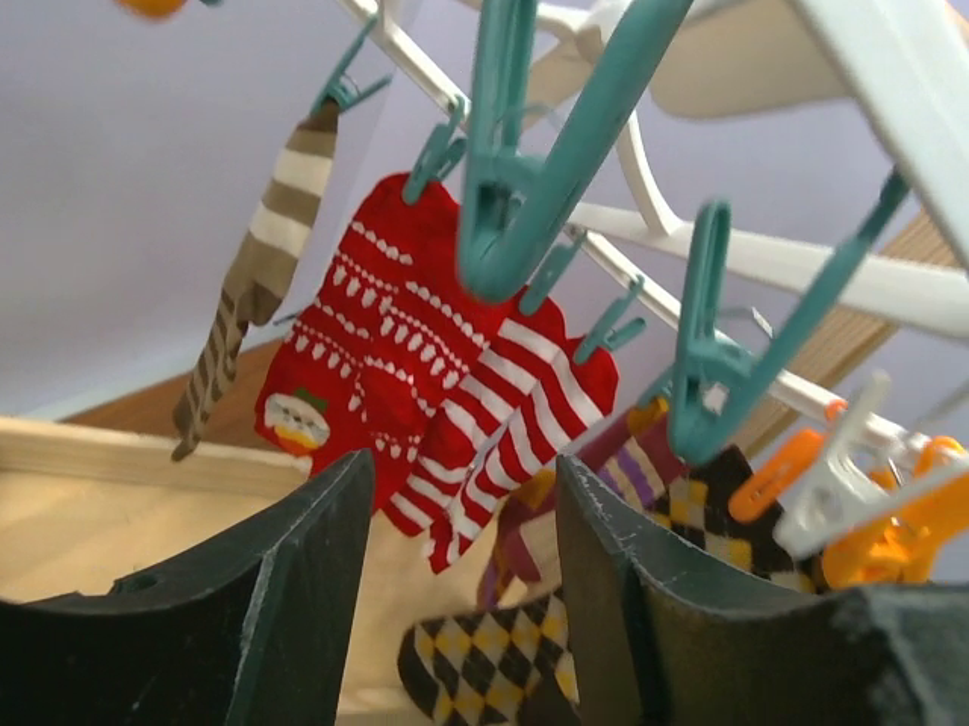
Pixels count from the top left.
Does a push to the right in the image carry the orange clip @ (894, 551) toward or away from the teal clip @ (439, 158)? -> Away from
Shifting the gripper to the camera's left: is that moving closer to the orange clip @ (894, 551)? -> No
